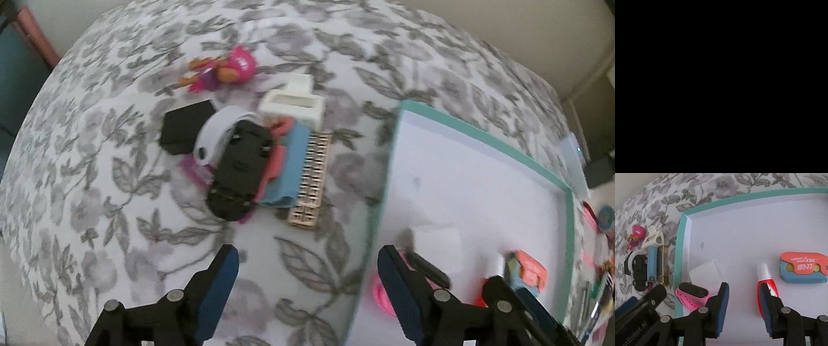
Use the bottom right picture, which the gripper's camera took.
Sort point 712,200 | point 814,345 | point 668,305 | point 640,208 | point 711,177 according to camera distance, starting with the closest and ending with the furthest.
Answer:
point 814,345, point 668,305, point 712,200, point 711,177, point 640,208

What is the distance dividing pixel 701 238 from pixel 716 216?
48mm

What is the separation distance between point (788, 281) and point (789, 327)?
100 millimetres

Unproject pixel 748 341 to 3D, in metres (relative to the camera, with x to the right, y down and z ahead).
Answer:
(0.033, 0.118, 0.154)

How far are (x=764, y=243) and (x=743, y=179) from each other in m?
0.157

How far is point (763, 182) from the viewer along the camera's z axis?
0.216 metres

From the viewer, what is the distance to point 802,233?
16.5cm

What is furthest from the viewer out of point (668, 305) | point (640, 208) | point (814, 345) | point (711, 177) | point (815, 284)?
point (640, 208)

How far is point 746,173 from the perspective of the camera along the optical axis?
0.764 ft

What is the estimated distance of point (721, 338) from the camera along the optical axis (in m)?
0.169

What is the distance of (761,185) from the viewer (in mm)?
217

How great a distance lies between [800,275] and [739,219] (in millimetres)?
133

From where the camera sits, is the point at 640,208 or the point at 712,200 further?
the point at 640,208

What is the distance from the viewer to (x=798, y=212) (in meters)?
0.174

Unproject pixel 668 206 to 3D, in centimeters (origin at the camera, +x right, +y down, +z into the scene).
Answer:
(-14.2, -13.3, 29.3)

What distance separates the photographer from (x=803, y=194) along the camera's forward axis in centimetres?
16.4

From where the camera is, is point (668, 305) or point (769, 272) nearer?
point (769, 272)

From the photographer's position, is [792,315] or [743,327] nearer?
[792,315]

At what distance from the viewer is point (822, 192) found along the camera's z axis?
149 millimetres

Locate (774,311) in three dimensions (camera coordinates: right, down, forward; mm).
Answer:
(34, 35, 75)

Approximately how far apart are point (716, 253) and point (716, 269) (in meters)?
0.043

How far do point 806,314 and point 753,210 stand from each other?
0.187 m

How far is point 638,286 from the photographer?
0.222m
